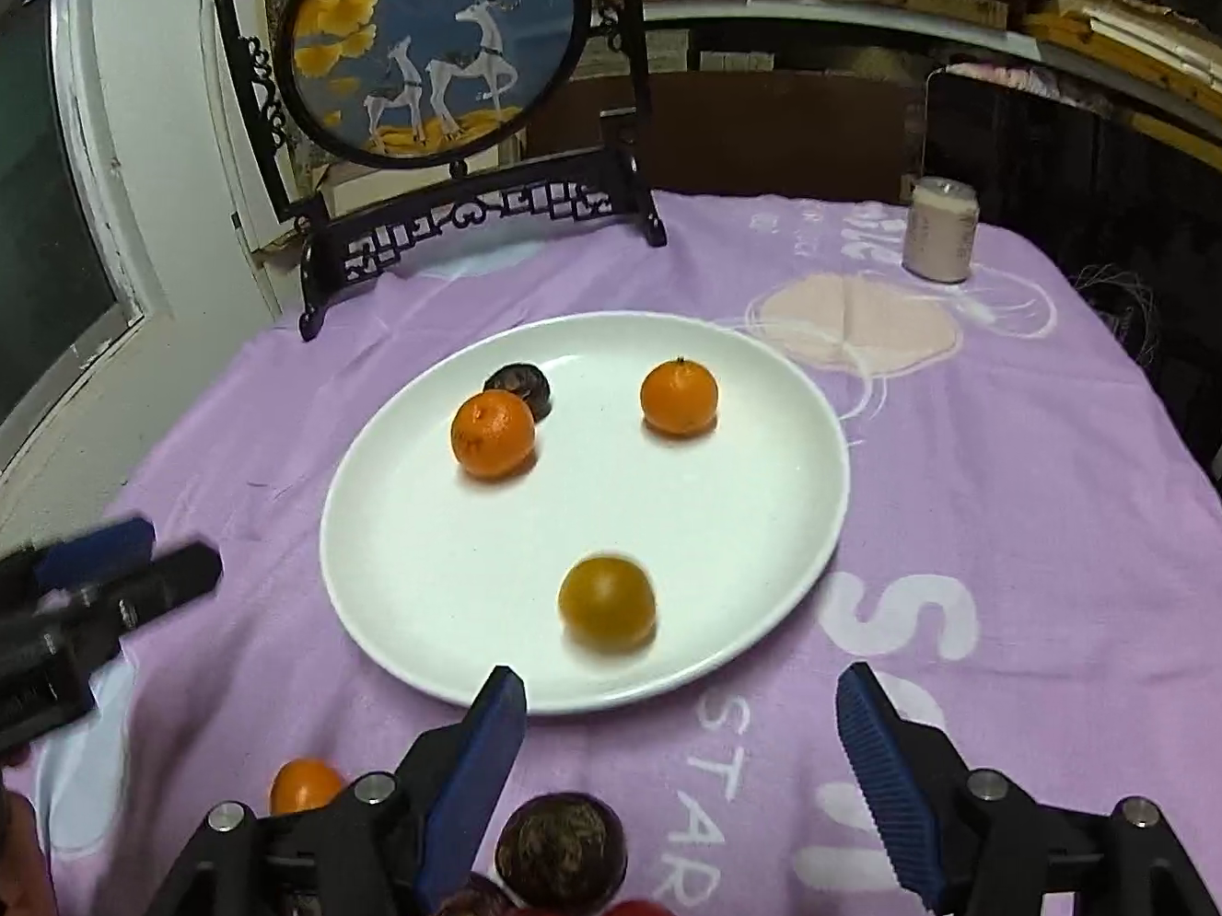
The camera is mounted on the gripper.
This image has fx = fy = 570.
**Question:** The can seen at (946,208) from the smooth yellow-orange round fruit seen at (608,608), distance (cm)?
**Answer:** It's about 43.6 centimetres.

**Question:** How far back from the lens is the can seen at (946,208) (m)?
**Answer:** Approximately 0.390 metres.

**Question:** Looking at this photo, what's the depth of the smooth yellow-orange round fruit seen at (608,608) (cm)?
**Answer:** Roughly 19.7 centimetres.

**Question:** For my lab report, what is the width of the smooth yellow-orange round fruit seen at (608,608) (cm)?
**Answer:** About 3.5 centimetres, judging by the image.

